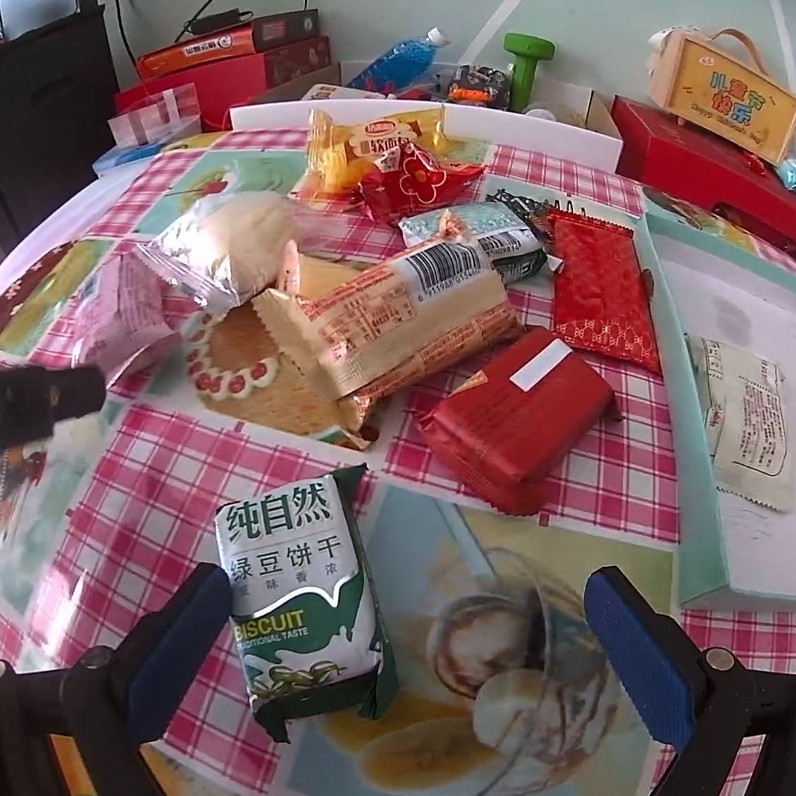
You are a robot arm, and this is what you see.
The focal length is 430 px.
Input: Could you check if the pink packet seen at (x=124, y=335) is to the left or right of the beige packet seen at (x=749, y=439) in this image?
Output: left
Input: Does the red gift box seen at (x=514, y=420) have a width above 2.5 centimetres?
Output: yes
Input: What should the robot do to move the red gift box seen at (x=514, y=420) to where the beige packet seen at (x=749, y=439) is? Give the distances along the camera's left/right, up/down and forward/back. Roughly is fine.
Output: right by 12 centimetres, down by 1 centimetre and forward by 0 centimetres
